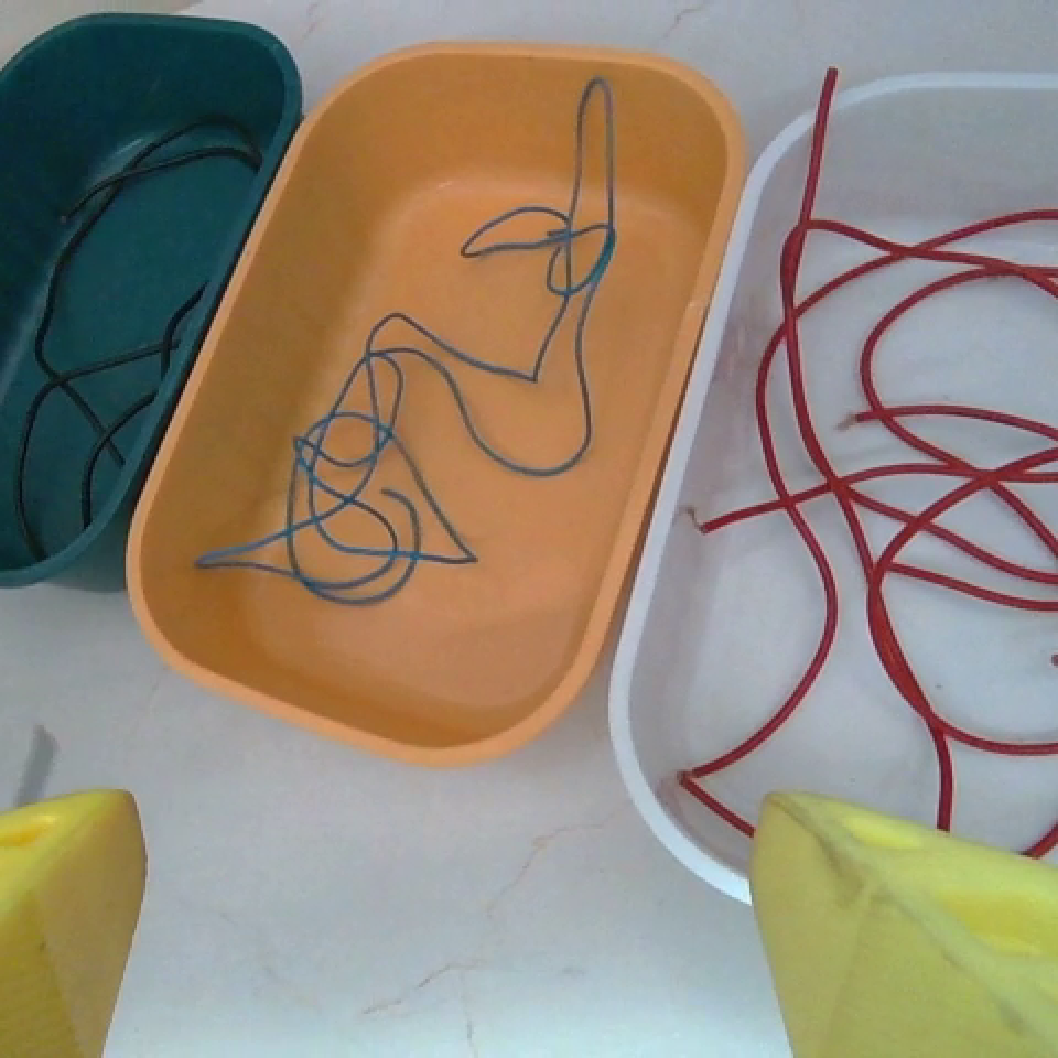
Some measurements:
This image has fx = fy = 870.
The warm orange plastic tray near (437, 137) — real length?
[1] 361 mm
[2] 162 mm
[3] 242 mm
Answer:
[3] 242 mm
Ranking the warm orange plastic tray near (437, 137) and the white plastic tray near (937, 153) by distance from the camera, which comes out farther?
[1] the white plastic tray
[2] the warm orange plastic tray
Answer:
[2] the warm orange plastic tray
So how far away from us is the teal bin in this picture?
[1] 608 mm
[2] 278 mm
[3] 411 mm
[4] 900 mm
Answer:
[3] 411 mm
